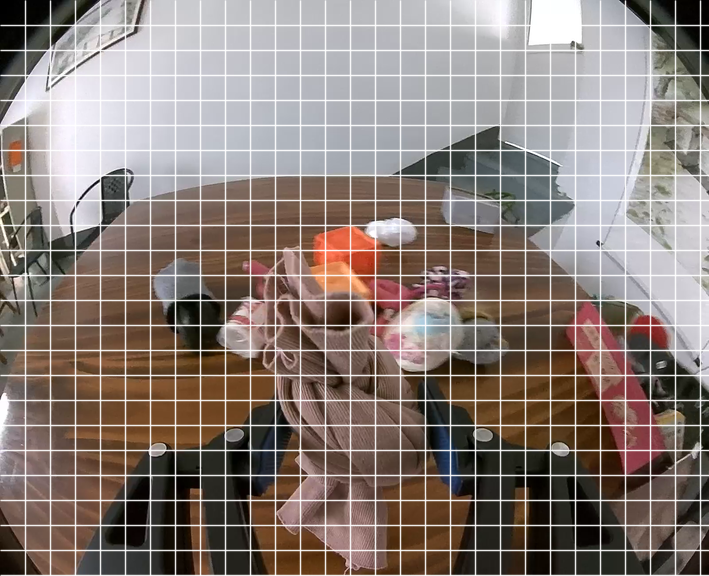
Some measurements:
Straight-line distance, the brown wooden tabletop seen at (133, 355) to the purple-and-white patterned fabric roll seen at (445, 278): 34.1 cm.
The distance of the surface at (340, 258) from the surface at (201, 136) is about 186.5 cm.
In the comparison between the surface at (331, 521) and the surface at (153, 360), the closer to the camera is the surface at (331, 521).
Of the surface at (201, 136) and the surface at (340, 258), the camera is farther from the surface at (201, 136).
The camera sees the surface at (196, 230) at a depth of 40.2 cm.
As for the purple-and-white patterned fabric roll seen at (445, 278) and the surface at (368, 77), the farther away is the surface at (368, 77).
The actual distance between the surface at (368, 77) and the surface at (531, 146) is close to 118.5 cm.
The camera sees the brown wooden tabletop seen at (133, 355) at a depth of 20.5 cm.
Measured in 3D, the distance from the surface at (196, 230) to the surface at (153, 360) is 28.6 cm.
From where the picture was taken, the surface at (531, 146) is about 133.5 cm away.
